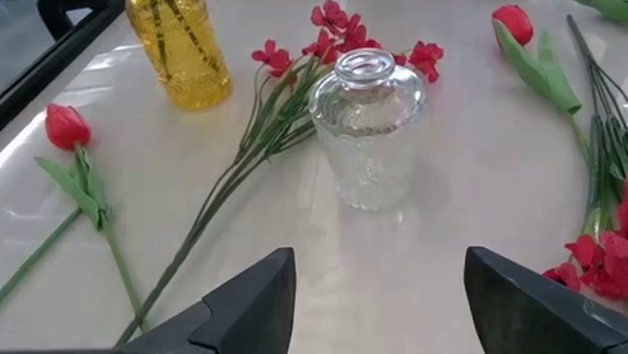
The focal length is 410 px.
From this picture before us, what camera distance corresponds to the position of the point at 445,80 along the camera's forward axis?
1.251 ft

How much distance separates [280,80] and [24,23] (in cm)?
317.9

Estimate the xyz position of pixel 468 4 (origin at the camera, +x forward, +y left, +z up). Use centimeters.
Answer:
(47.7, -18.0, 20.1)

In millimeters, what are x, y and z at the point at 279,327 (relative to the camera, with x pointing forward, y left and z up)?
(89, 7, -33)

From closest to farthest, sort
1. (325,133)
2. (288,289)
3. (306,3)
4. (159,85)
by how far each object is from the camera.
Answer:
(288,289) < (325,133) < (159,85) < (306,3)

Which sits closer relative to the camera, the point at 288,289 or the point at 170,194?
the point at 288,289

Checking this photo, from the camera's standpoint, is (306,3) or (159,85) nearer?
(159,85)

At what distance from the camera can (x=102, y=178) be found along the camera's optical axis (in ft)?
1.165

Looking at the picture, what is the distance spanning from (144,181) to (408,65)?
0.257m

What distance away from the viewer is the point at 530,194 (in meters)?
0.276

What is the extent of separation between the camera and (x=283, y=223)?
0.293m

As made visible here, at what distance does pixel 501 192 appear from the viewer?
281mm

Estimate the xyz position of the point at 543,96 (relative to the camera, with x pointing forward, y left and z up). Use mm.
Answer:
(339, -194, 69)

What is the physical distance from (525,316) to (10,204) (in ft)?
1.306

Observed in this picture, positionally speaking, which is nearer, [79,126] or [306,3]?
[79,126]

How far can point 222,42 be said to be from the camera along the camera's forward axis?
1.628 feet

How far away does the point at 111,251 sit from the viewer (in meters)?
0.299

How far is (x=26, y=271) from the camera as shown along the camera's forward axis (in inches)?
11.72

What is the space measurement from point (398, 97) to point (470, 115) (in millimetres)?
133

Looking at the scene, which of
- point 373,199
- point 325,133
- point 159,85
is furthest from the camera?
point 159,85

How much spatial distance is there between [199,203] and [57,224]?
0.110 metres

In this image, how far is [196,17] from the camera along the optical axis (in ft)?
1.196

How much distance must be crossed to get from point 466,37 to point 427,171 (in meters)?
0.201
